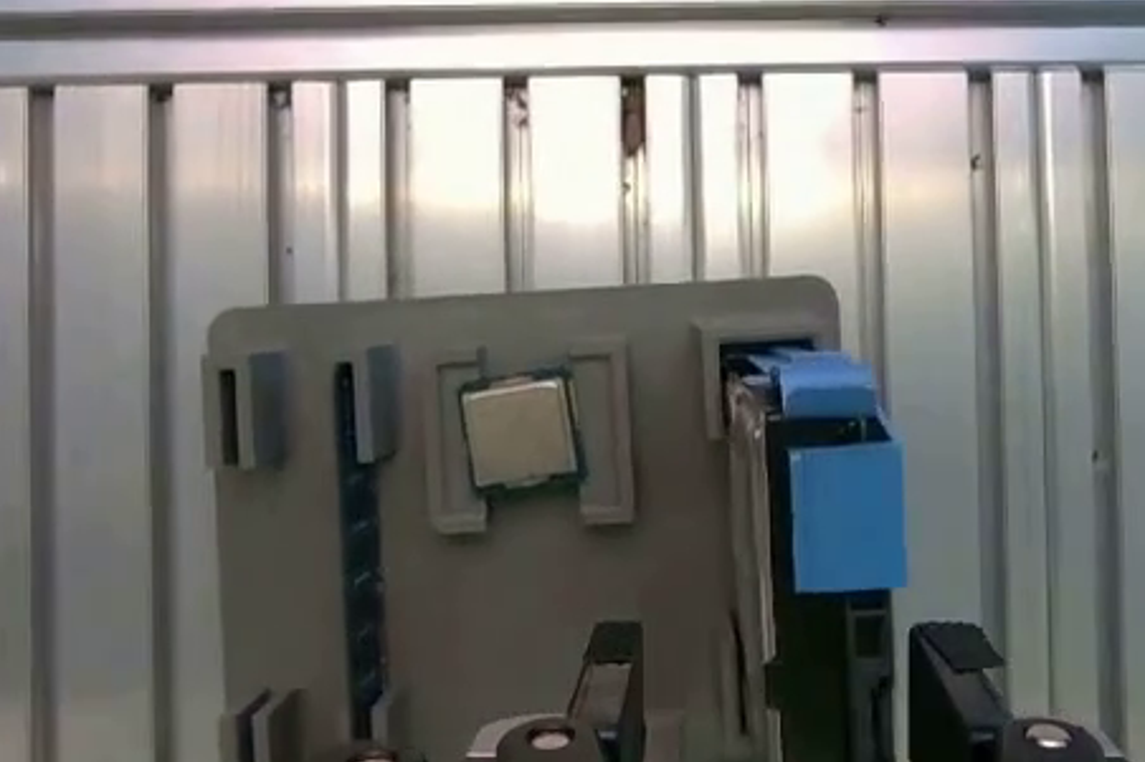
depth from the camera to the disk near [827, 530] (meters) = 0.18
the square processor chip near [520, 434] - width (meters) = 0.03
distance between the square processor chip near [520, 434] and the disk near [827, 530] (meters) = 0.16
